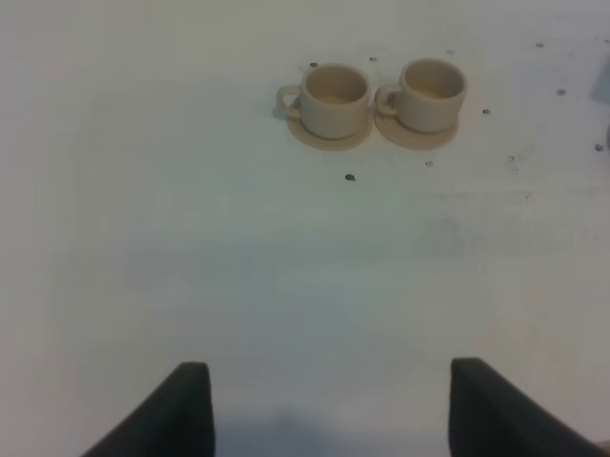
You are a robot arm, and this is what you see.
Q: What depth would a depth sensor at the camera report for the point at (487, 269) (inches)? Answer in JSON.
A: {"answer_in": 16.4}
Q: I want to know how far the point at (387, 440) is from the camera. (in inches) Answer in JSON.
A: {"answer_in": 13.6}
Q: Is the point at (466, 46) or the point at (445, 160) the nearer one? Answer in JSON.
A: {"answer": "point at (445, 160)"}
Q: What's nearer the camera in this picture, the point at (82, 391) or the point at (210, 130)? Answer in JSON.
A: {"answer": "point at (82, 391)"}
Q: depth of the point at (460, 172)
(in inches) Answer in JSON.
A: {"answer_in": 18.3}
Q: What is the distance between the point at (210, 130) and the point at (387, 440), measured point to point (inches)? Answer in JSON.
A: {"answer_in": 10.7}
